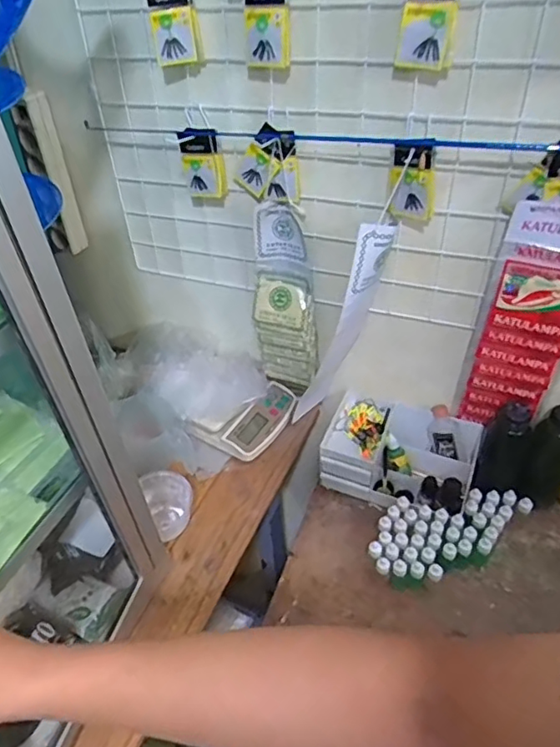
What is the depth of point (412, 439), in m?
0.861
